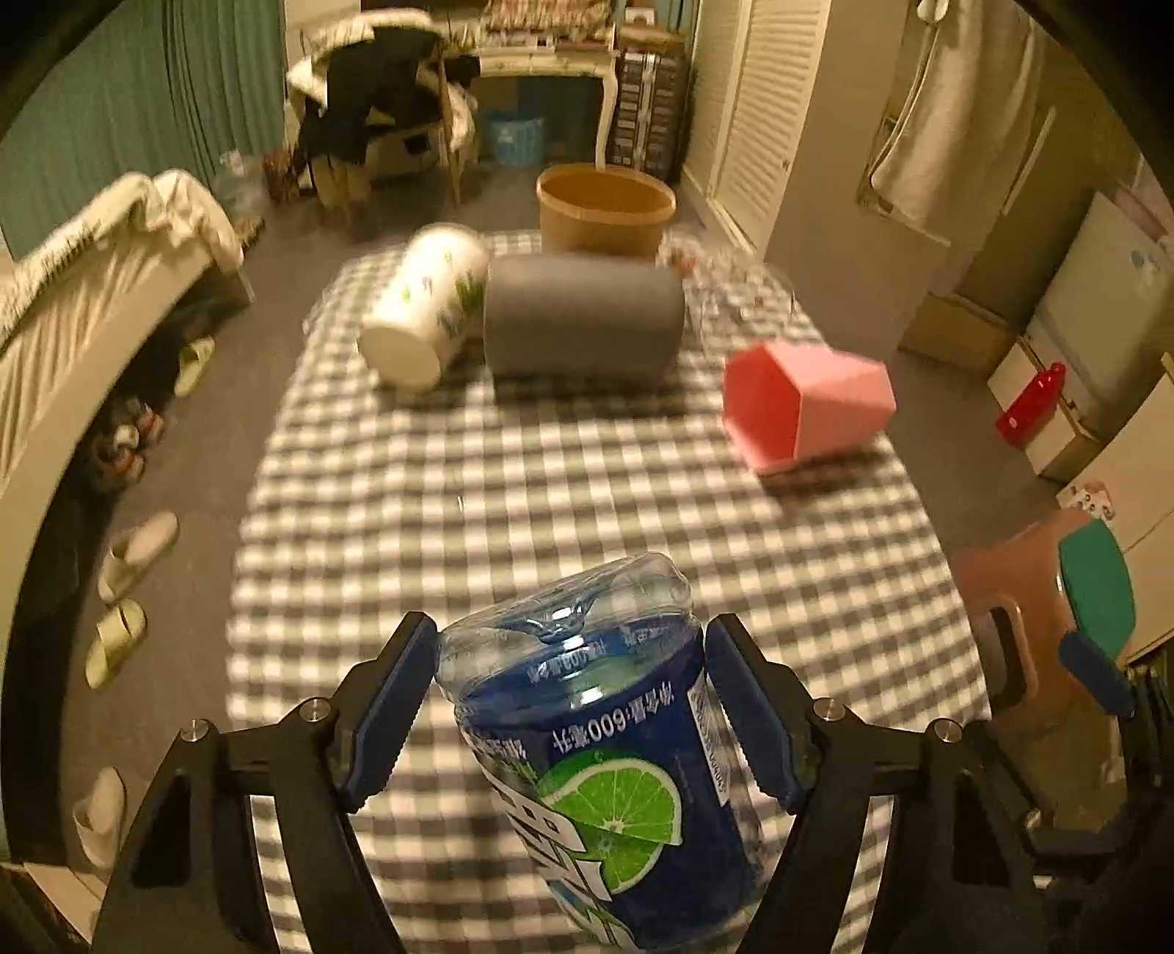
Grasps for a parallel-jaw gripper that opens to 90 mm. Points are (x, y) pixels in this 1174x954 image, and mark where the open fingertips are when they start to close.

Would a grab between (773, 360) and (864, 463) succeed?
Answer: Yes

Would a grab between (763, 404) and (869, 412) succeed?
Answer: No

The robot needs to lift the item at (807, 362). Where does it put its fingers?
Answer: [[734, 348], [818, 470]]

